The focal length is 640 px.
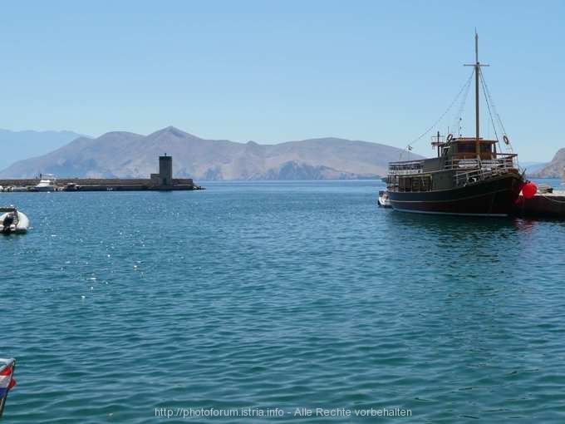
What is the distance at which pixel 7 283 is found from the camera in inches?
1130

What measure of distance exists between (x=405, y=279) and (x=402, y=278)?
0.29 meters

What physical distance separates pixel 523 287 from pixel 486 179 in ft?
131

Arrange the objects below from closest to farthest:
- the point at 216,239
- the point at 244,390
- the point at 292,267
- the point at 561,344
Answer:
the point at 244,390 < the point at 561,344 < the point at 292,267 < the point at 216,239

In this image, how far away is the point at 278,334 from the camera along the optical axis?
18.6 meters

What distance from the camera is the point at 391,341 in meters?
17.9

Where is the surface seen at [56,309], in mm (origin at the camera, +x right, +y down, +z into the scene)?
(-8049, 3471, 22578)

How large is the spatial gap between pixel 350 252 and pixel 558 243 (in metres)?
15.9

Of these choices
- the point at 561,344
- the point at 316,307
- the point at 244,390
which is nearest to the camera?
the point at 244,390

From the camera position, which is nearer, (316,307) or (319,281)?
(316,307)

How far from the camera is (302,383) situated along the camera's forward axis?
1424 cm

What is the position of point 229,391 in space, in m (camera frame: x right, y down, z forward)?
(-1.15, 3.89, 13.80)

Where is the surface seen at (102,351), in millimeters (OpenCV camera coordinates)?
(-4806, 3719, 16969)

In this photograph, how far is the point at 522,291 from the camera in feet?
85.1

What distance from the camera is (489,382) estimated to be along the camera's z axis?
14.5m

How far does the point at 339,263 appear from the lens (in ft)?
118

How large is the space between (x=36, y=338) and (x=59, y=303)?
5746mm

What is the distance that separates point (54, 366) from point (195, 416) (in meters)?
5.03

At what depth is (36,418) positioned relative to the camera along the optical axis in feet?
40.8

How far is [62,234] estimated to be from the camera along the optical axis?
57625 mm

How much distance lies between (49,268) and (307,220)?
1814 inches

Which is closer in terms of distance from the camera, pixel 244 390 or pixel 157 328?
pixel 244 390

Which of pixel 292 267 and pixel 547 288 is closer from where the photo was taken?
pixel 547 288
